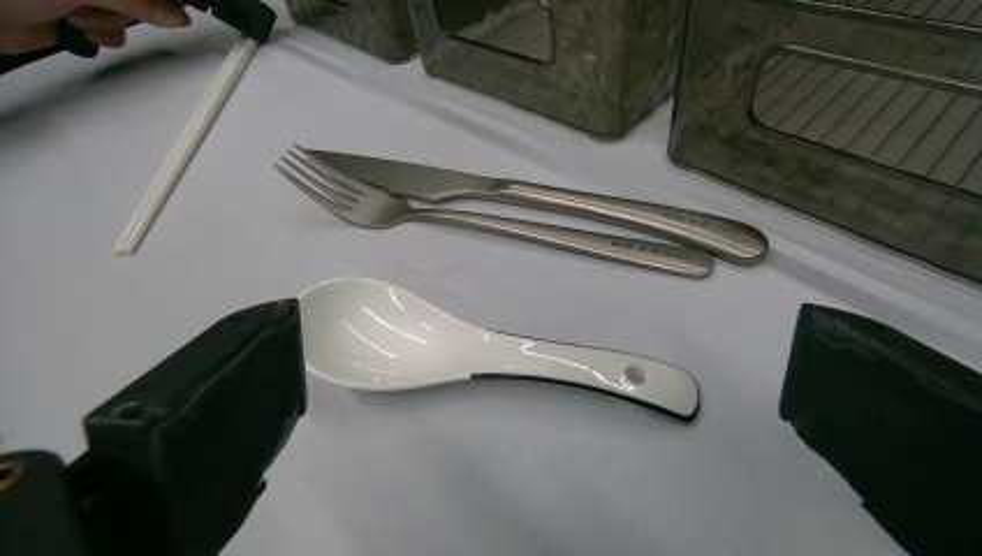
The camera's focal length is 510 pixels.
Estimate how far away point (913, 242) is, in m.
0.173
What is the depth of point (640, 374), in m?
0.155
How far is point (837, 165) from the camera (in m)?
0.176
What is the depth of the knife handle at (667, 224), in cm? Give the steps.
Actual span ≈ 10.7 cm
Opposite edges: (508, 182), (765, 250)
Span in pixels = sqrt((765 - 508)^2 + (250 - 182)^2) = 266 px
Distance = focal length * actual span / span in pixels = 510 * 10.7 / 266 = 20.5 cm
